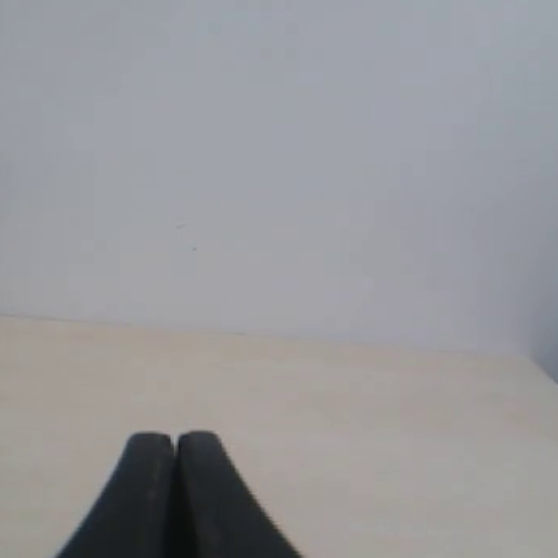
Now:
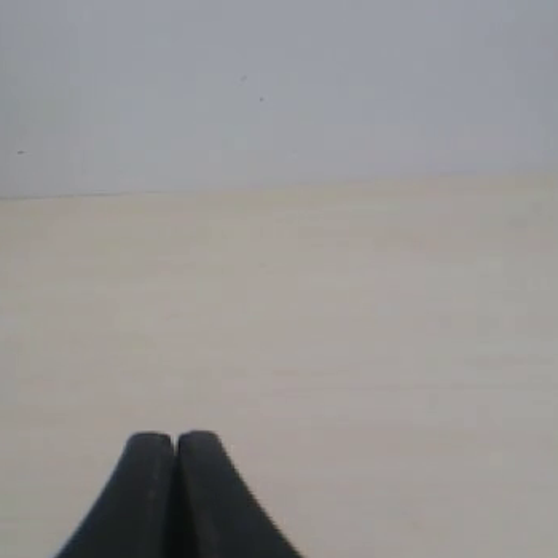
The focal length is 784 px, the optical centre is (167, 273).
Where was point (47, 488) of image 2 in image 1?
out of view
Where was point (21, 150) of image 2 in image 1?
out of view
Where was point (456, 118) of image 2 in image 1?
[373, 296]
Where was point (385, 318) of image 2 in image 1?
[291, 486]
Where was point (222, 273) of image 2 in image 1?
[139, 419]
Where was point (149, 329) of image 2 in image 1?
[59, 470]
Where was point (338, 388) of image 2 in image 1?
hidden
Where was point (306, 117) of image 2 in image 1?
[237, 275]
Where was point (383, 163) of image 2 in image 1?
[303, 327]
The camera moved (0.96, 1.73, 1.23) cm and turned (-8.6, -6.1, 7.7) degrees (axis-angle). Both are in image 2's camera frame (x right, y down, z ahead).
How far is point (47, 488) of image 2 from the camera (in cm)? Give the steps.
Match in image 1: out of view, so can't triangulate
Estimated depth ≈ 38.6 cm
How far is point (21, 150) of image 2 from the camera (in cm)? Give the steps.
Match in image 1: out of view, so can't triangulate
Estimated depth ≈ 67.5 cm
